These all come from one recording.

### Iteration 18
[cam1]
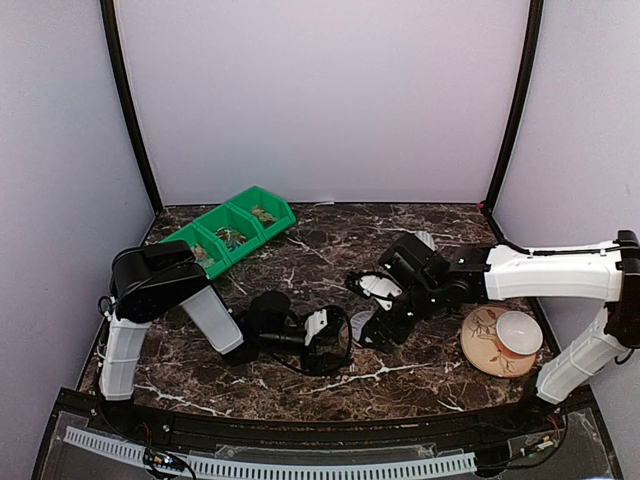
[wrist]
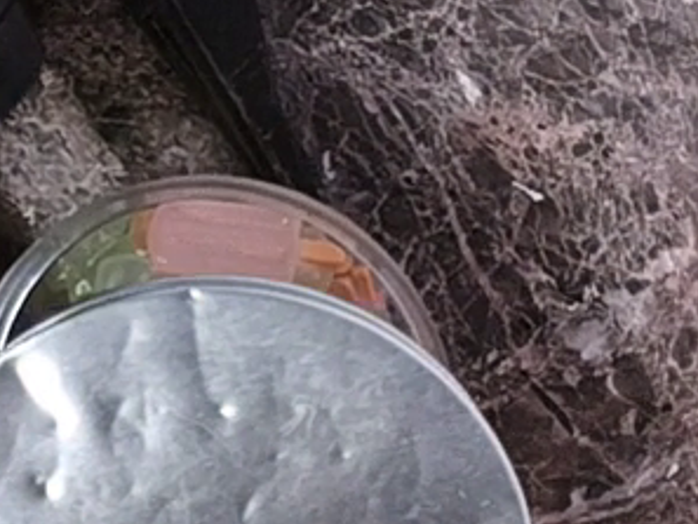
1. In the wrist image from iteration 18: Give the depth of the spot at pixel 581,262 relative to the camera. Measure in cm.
19.7 cm

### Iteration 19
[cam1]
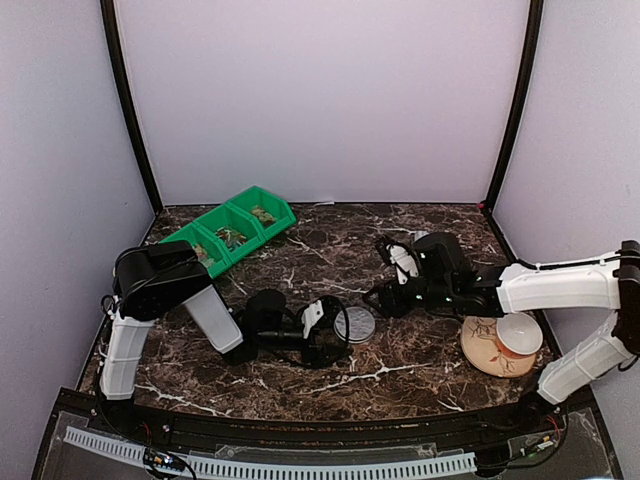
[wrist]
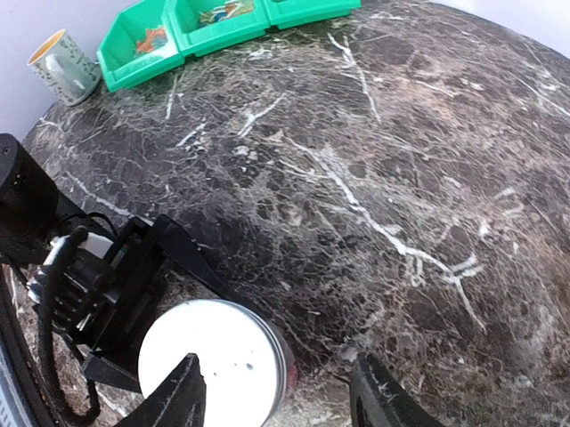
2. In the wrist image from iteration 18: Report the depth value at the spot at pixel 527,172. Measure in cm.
19.6 cm
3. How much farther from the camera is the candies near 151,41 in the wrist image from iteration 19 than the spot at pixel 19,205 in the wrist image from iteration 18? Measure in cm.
24.4 cm
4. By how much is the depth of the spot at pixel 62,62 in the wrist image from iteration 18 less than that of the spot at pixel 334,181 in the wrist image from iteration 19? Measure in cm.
6.2 cm
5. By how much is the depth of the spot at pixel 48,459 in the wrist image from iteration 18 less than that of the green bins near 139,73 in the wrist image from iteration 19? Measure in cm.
26.9 cm
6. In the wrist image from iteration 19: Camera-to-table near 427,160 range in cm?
23.4 cm
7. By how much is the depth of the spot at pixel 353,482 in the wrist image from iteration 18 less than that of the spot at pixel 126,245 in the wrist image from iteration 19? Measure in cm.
9.0 cm
